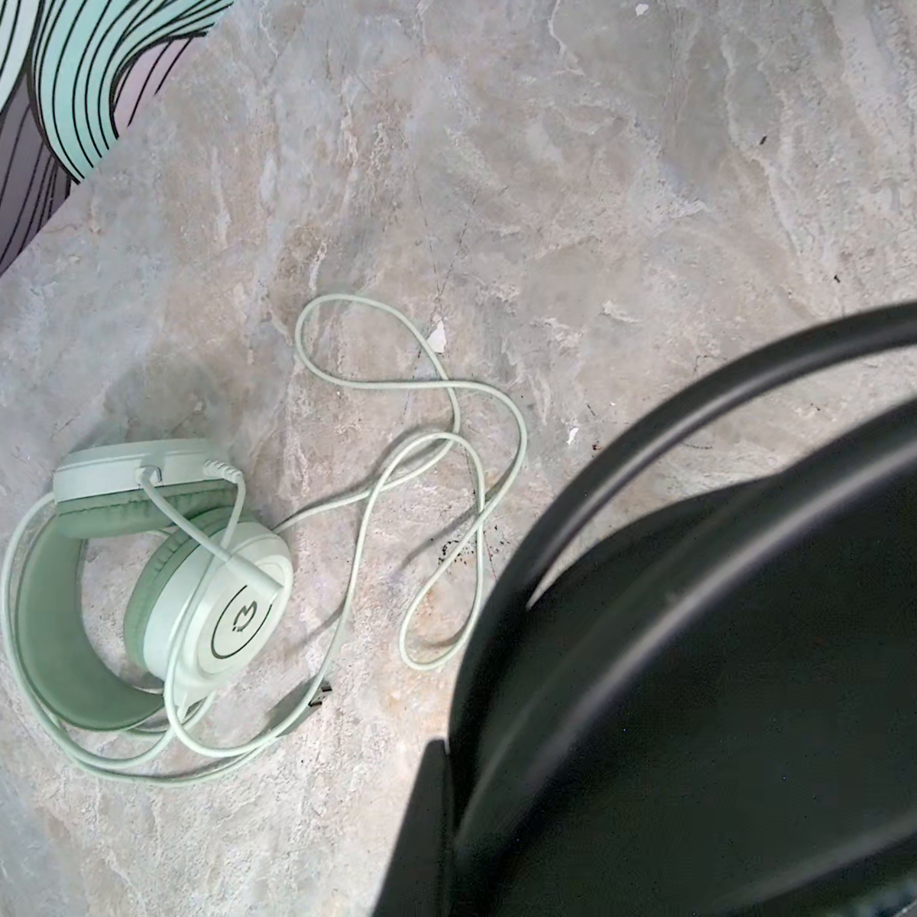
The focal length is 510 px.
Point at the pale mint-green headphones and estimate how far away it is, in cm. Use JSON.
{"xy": [213, 587], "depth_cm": 28.5}
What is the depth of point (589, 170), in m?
0.347
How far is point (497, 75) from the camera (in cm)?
36.4
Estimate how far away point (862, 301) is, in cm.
31.1
